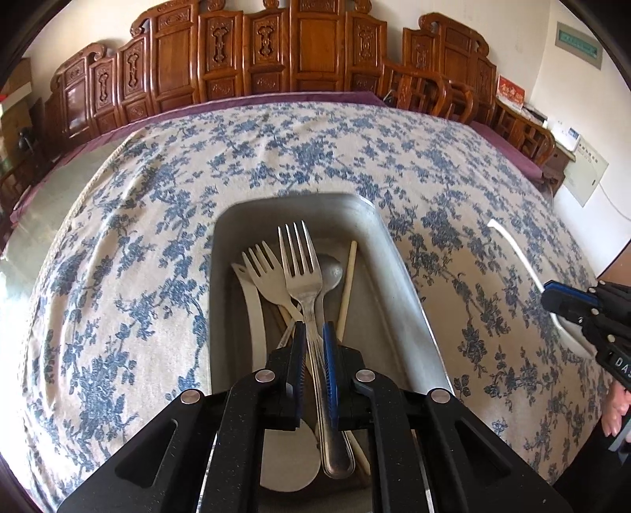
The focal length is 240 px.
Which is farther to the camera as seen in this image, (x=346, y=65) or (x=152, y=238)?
(x=346, y=65)

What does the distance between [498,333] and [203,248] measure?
30.0cm

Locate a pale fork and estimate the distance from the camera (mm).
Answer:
(264, 272), 182 mm

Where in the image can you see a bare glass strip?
[28, 233]

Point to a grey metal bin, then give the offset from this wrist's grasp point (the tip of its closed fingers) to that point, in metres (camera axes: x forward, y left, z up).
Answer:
(398, 268), offset (0.023, -0.055, 0.035)

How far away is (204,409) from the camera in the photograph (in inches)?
2.54

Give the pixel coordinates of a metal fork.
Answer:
(304, 285)

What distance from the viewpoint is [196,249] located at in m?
0.216

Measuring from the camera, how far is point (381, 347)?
17.2cm

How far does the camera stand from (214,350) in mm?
120

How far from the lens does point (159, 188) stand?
276 millimetres

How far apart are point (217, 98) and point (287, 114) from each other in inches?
31.60

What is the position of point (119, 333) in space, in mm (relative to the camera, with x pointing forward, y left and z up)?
(158, 174, -57)

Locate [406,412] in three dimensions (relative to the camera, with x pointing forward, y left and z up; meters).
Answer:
(0.068, -0.031, -0.049)

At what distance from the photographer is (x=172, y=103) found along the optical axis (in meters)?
0.848

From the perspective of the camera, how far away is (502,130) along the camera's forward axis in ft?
3.211

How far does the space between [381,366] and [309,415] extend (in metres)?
0.063

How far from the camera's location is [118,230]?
223mm

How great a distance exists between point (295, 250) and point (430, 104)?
2.855ft

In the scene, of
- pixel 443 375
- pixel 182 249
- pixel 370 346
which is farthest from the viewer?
pixel 182 249

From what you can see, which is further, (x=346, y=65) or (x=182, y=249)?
(x=346, y=65)
